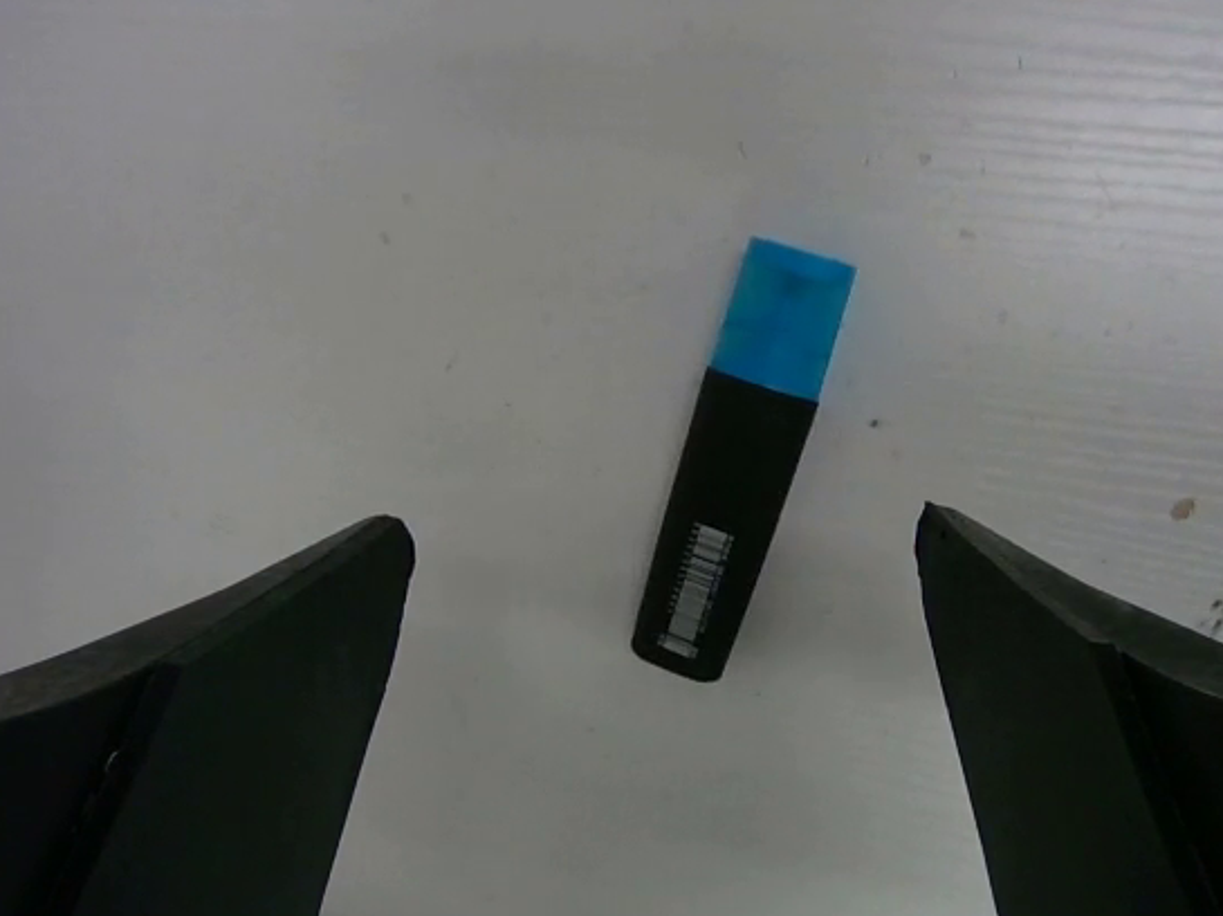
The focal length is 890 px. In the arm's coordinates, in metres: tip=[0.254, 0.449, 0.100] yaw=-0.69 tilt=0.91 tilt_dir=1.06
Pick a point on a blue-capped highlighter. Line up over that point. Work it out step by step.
Blue-capped highlighter: at (766, 371)
Going straight down, the gripper lands at: (727, 503)
Offset right in the picture ≈ 0.010 m
Offset up in the picture ≈ 0.030 m
Picture right, in the arm's axes = (cos(yaw), sin(yaw)) = (cos(-0.69), sin(-0.69)) = (0.771, -0.637)
Picture up, in the arm's axes = (-sin(yaw), cos(yaw)) = (0.637, 0.771)
Move = offset right × picture right + offset up × picture up = 0.010 × (0.771, -0.637) + 0.030 × (0.637, 0.771) = (0.027, 0.017) m
New position = tip + move = (0.254, 0.449) + (0.027, 0.017) = (0.281, 0.466) m
Length of the move = √(0.027² + 0.017²) = 0.032 m
Lined up to begin with (within 0.02 m)? 0.032 ≥ 0.02, so no
